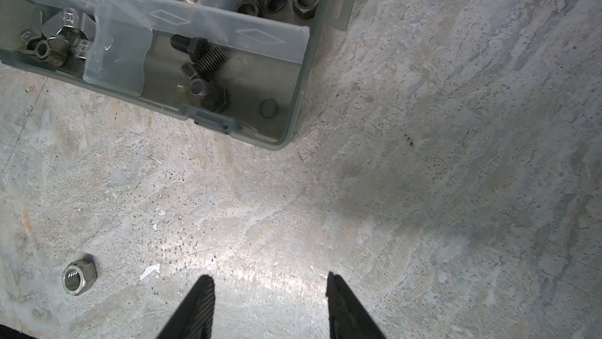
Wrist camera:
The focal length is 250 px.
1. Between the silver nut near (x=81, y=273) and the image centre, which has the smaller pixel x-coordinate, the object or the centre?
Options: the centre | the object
the object
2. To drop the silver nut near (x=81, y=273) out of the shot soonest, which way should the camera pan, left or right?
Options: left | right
right
